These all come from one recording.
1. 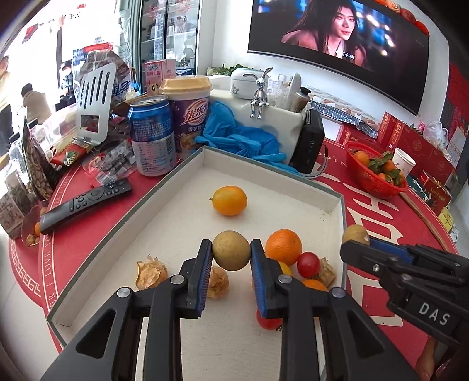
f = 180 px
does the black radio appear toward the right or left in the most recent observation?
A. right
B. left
A
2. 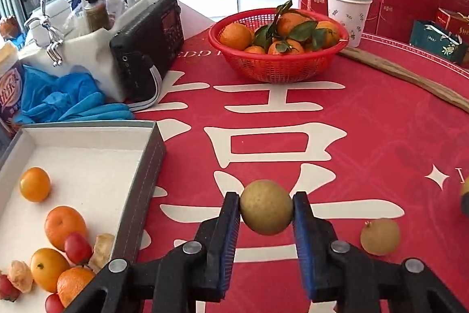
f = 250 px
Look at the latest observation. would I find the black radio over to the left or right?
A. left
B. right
A
